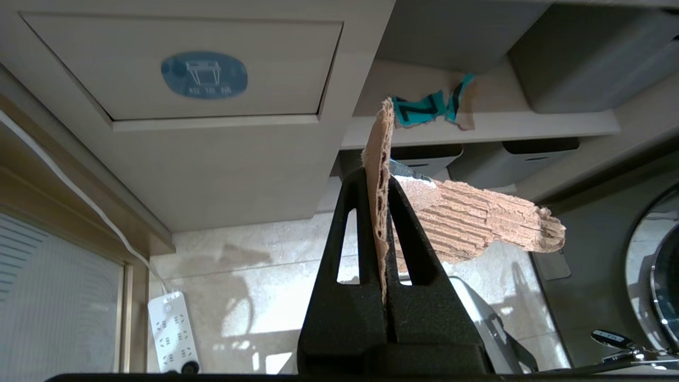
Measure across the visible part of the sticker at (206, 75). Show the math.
True size ~ 9.7 cm
Endpoints: (162, 75), (246, 75)
Apparent size = 246 - 162 = 84 px
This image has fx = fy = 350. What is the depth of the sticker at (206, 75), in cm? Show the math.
Distance from the camera = focal length * true size / apparent size = 350 * 9.7 / 84 = 40.4 cm
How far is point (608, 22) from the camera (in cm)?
59.3
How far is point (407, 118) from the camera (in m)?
0.746
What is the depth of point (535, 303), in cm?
116.8
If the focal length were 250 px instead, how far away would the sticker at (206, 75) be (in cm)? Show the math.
Distance from the camera = focal length * true size / apparent size = 250 * 9.7 / 84 = 28.9 cm
